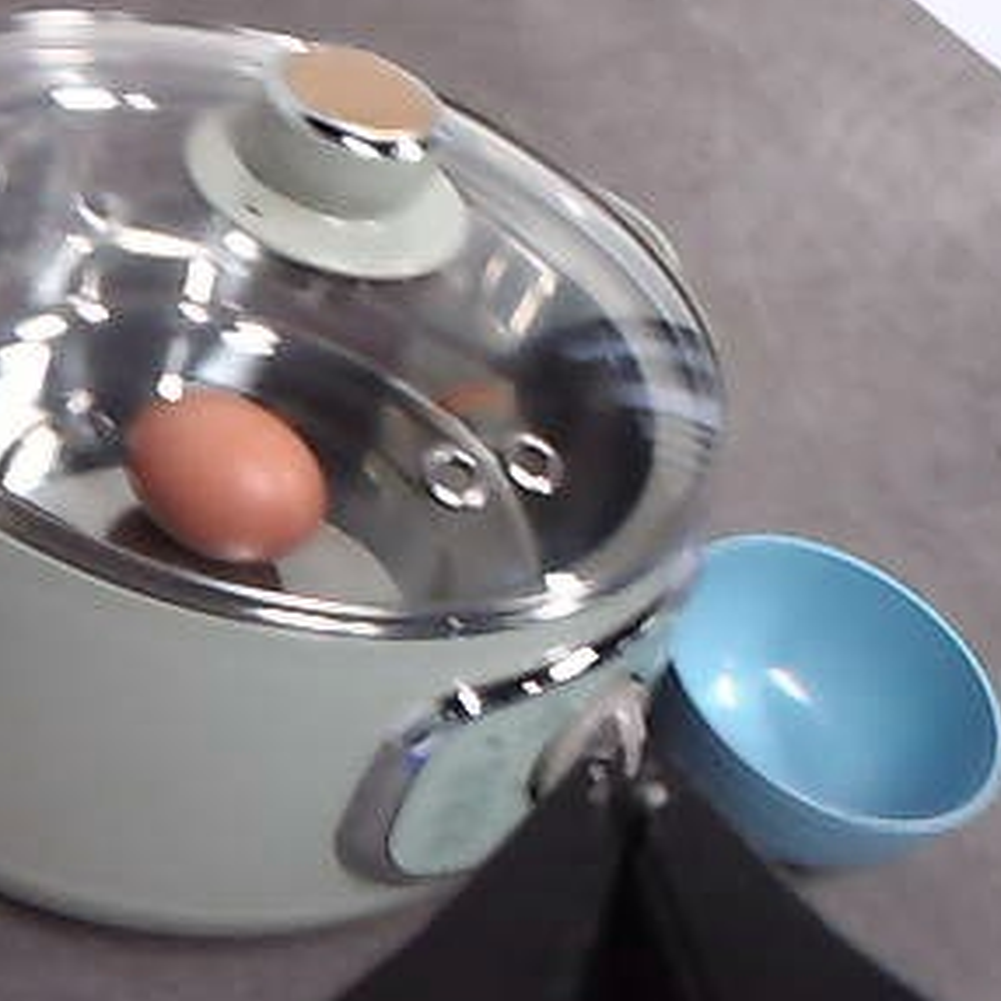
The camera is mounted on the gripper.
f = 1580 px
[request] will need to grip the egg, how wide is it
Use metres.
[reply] Measured across, the egg comes to 0.056 m.
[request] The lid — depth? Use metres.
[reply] Measured from the camera, the lid is 0.448 m away.
